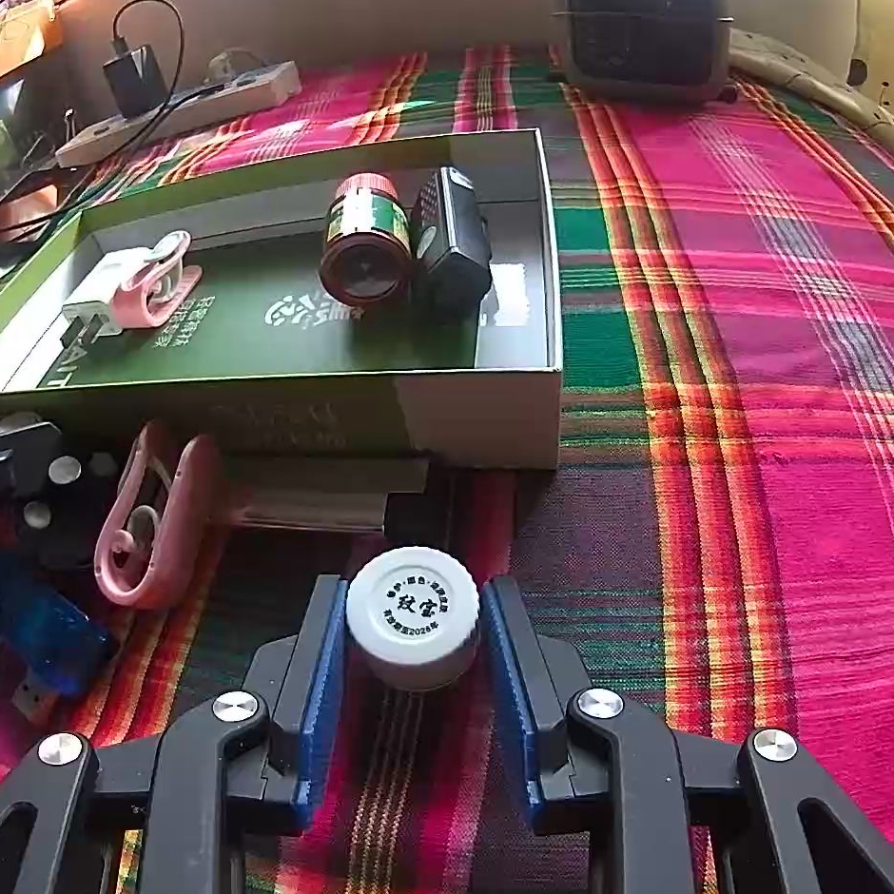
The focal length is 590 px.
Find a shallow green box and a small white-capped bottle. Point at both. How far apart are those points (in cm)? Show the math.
Shallow green box: at (319, 418), depth ≈ 14.5 cm
Small white-capped bottle: at (414, 618), depth ≈ 11.3 cm
Gap across the image ≈ 4.7 cm
Depth gap = 14.5 − 11.3 = 3.2 cm
Distance = √(gap across the image² + depth gap²) = √(4.7² + 3.2²) = 5.7 cm
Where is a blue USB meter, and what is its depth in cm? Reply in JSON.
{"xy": [43, 632], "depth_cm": 12.9}
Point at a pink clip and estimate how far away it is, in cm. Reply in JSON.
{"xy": [157, 523], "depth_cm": 13.7}
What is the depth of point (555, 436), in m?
0.14
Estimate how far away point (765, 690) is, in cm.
10.2
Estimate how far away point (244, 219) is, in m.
0.26
